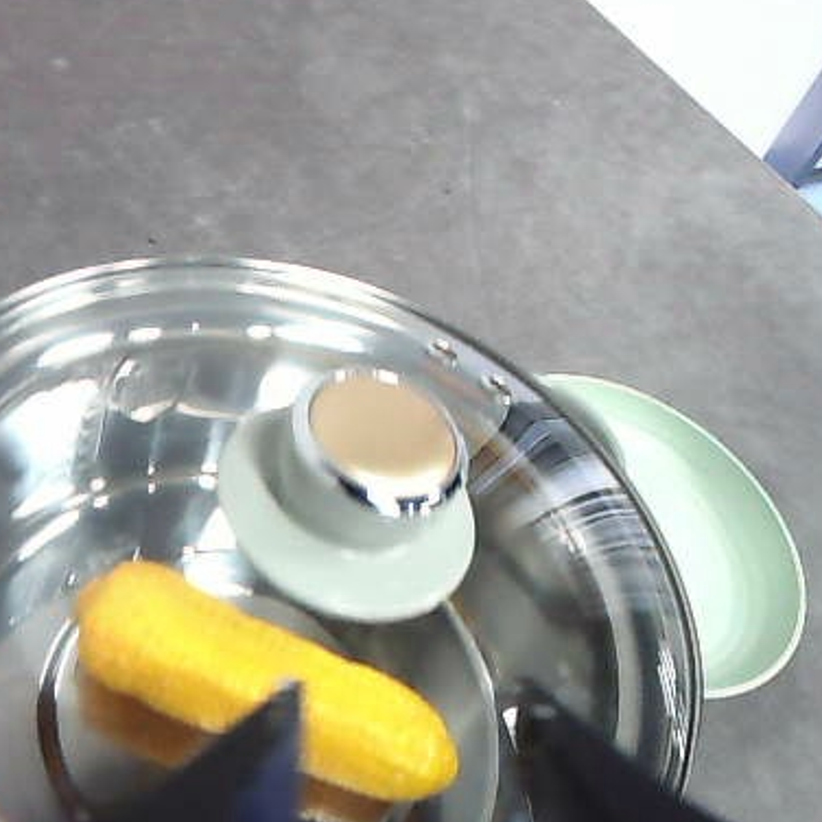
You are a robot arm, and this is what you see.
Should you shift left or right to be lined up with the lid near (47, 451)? Left!
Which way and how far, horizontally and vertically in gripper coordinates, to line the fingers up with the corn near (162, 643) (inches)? Move the gripper 2.9 inches left and 2.8 inches down.
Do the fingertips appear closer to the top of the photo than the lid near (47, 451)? No.
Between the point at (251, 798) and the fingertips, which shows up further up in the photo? In the photo, the fingertips appear further up.
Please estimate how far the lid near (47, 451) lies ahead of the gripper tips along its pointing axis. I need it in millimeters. Approx. 179 millimeters.
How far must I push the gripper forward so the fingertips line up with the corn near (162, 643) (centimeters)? Around 15.2 centimeters to go.
